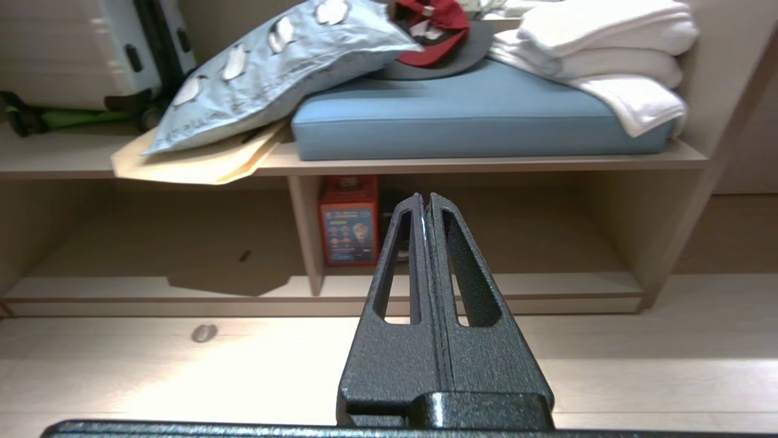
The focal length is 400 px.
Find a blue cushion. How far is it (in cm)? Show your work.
Location: (493, 111)
Edges: (297, 112), (607, 106)
Apparent size = √((607 − 297)² + (112 − 106)²) = 310 px
Physical size ≈ 57.1 cm
Distance = focal length × physical size / apparent size = 400 × 57.1 / 310 = 73.7 cm
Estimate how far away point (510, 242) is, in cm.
108.2
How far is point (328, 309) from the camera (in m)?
0.976
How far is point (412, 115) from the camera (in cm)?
72.2
